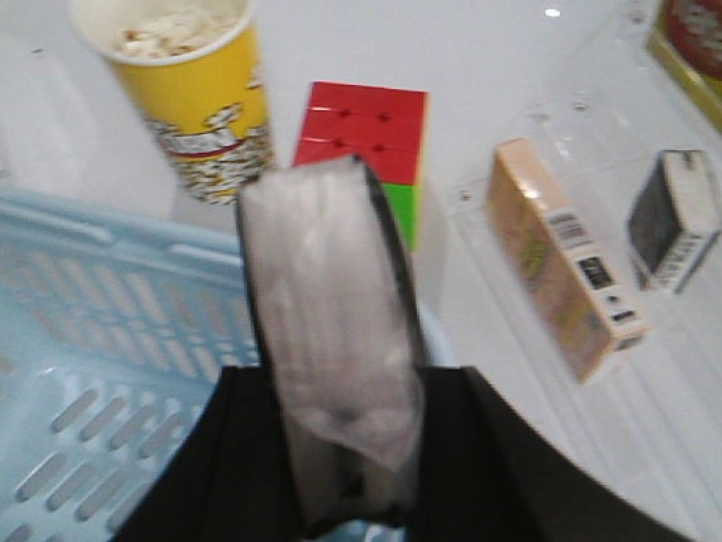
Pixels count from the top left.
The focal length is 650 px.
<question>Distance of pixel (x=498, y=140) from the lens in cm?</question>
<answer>56.7 cm</answer>
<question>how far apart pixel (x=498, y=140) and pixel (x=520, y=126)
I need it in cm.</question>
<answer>10.1 cm</answer>
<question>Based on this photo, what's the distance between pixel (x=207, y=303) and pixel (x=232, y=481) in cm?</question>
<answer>27.1 cm</answer>
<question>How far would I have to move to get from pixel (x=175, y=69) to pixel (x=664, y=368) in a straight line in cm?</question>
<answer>38.1 cm</answer>
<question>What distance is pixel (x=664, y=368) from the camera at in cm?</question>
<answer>46.8 cm</answer>
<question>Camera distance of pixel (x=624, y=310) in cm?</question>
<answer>39.4 cm</answer>
